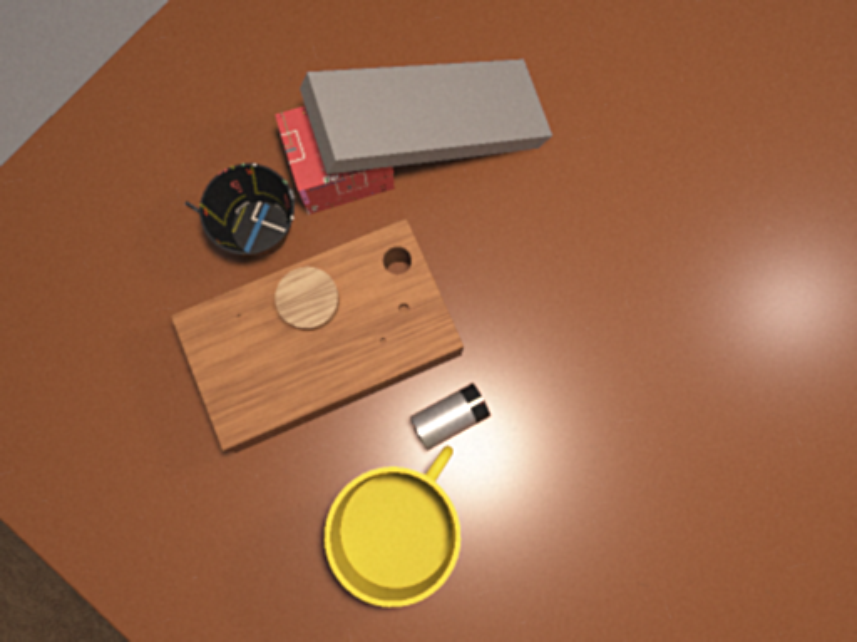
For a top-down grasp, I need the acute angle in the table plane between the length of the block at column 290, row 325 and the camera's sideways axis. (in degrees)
24 deg
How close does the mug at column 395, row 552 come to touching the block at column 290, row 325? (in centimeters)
6.3 centimeters
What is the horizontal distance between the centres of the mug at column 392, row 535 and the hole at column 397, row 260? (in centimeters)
21.9 centimeters
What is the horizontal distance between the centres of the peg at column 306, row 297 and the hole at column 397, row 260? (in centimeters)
8.0 centimeters
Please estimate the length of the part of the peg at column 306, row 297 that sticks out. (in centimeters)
1.5 centimeters
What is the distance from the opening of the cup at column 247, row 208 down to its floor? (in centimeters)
5.4 centimeters
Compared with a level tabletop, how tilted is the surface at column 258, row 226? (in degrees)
0 deg
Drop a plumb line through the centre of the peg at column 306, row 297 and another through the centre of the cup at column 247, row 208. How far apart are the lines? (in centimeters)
9.2 centimeters
